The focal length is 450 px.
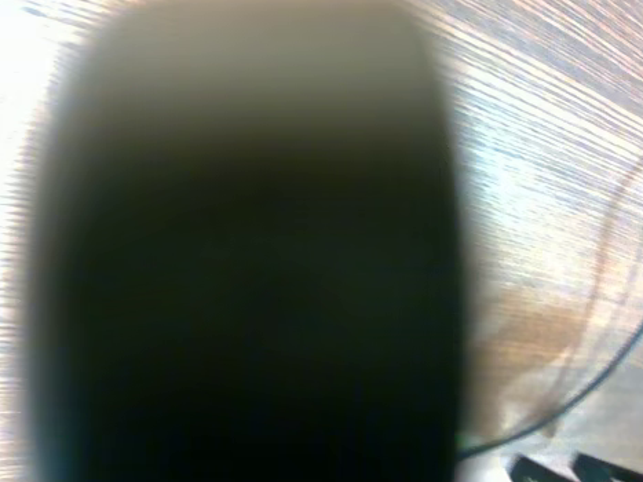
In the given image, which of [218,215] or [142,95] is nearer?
[142,95]

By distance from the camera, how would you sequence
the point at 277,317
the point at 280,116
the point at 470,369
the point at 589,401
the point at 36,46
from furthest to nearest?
the point at 589,401 → the point at 470,369 → the point at 277,317 → the point at 280,116 → the point at 36,46

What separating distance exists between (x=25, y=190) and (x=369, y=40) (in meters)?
0.12

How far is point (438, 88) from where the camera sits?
0.18m

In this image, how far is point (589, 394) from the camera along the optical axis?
13.67 inches

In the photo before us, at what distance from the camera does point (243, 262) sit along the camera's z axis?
170mm

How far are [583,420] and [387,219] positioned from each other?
0.927 ft

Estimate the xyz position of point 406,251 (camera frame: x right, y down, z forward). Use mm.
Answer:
(38, 5, 208)

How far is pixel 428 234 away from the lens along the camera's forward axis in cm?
21.0

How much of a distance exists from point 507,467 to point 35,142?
14.45 inches

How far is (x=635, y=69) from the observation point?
22.4 cm

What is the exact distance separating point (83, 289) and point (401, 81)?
0.14 metres

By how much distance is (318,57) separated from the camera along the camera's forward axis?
0.15 meters

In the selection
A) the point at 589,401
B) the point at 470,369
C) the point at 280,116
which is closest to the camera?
the point at 280,116

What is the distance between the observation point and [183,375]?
6.94 inches

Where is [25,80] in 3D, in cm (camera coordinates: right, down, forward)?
(-8.4, -4.6, 11.8)

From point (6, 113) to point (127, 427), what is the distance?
126 mm

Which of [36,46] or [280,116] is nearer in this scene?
[36,46]

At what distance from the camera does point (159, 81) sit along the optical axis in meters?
0.13

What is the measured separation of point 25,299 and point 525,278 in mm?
239

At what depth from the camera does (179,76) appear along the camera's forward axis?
0.448ft

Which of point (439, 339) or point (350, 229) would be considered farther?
point (439, 339)

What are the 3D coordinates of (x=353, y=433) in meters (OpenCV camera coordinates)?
(0.016, 0.100, 0.235)
